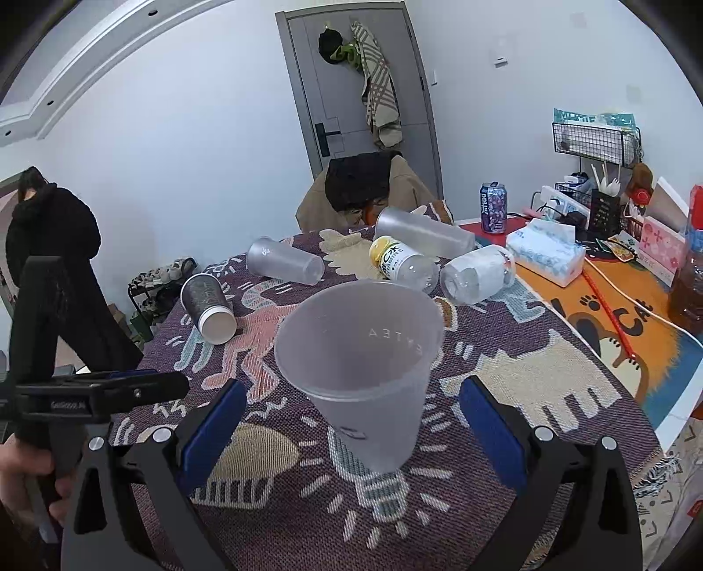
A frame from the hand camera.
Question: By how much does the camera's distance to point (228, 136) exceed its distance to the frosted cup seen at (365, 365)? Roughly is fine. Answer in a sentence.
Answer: I'd say 1211mm.

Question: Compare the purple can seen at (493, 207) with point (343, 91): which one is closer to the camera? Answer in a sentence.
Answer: The nearer one is the purple can seen at (493, 207).

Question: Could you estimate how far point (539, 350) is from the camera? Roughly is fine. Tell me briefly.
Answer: Somewhere near 264mm.

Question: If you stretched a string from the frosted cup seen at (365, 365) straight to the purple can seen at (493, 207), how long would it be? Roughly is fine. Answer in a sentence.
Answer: I'd say 512mm.

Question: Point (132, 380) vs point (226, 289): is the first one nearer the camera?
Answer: yes

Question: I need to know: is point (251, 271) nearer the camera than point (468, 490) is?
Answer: no

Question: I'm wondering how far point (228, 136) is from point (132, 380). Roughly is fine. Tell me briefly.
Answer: Close to 1840mm.

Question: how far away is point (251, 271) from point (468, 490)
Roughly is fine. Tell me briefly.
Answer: Roughly 524mm in a straight line.

